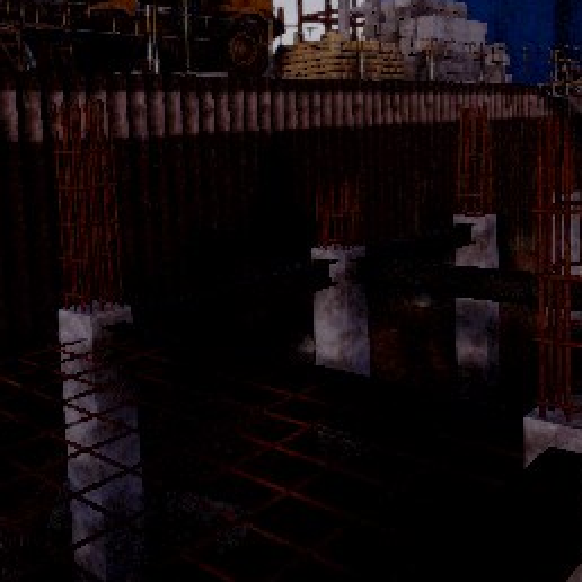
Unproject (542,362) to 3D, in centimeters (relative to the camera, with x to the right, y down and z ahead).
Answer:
(147, 38, 505)

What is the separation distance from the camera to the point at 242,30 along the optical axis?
18973 millimetres

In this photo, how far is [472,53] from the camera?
2672 cm

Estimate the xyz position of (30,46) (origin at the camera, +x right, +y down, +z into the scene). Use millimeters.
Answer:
(-4848, -4619, 12372)

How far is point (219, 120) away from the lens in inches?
614

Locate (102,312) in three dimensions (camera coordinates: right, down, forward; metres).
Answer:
(-2.11, 0.20, 7.83)

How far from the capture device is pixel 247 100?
16296 millimetres

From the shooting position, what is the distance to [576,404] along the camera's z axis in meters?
5.35

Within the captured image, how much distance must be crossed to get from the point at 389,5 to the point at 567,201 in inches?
877

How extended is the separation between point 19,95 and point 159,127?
3.27m

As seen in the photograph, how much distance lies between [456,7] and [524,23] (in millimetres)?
21708

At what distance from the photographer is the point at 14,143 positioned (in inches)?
447

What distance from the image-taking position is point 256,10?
19.4m

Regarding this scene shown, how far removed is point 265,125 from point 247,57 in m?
3.77

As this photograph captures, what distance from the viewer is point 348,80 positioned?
1937 centimetres

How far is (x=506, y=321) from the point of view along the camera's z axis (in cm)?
2080
